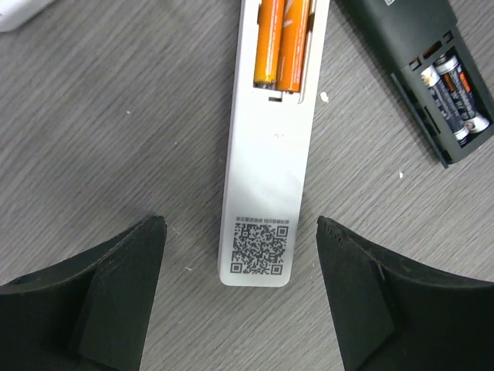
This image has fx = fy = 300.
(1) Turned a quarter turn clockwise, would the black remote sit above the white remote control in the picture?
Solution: no
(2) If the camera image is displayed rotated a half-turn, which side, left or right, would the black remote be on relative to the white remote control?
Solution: left
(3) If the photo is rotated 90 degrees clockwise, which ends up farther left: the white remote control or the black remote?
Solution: the white remote control
